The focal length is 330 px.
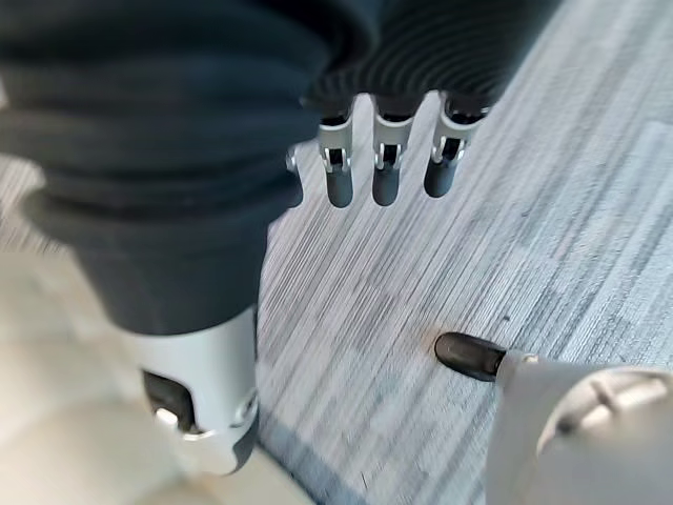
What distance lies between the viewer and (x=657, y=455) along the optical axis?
192 mm

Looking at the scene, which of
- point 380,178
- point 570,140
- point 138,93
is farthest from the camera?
point 570,140

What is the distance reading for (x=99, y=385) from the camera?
0.521 m

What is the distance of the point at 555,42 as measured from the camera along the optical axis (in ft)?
1.907

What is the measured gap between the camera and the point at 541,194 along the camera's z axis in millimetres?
559

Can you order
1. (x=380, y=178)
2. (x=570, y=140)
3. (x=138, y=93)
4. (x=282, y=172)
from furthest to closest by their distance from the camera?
(x=570, y=140), (x=380, y=178), (x=282, y=172), (x=138, y=93)

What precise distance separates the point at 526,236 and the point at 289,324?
46.2 centimetres

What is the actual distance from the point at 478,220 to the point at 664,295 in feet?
0.922

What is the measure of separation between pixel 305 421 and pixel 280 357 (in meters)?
0.132

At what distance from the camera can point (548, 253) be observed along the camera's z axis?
0.541m

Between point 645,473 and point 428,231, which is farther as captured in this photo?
point 428,231

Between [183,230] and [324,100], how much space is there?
0.128 feet

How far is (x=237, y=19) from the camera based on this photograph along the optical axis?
0.039 meters

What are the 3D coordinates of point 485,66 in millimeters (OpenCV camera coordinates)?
(33, -41, 67)

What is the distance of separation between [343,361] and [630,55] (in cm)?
71.2

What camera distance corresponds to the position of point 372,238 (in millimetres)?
650

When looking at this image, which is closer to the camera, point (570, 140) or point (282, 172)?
point (282, 172)

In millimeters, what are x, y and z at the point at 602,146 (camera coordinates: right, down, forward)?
(456, -198, 536)

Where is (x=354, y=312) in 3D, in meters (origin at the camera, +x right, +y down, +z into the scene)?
(0.065, 0.086, 0.637)

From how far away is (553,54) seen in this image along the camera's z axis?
0.579 metres

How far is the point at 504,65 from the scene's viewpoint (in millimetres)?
69

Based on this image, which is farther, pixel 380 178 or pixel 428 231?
pixel 428 231

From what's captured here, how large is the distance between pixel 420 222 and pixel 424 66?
58.1 cm
